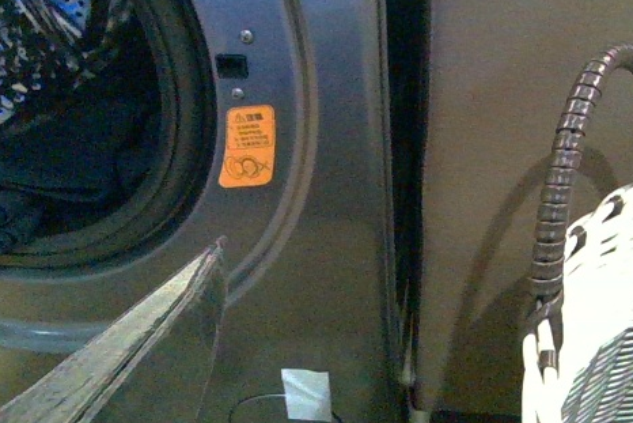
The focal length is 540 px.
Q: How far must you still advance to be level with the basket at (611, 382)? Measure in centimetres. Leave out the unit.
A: 16.6
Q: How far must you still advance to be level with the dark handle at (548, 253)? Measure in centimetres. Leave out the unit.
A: 7.6
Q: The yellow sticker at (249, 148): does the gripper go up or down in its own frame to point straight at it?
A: down
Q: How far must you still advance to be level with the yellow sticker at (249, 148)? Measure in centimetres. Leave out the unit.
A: 21.8
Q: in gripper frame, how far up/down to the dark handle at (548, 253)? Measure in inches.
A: 2.7 down
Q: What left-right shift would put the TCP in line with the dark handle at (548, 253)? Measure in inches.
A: 2.0 to the right
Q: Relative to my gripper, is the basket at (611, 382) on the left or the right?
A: right
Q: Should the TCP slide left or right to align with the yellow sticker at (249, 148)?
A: left
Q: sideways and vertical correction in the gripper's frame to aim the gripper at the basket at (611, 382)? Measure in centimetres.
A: 14.9 to the right, 27.3 down
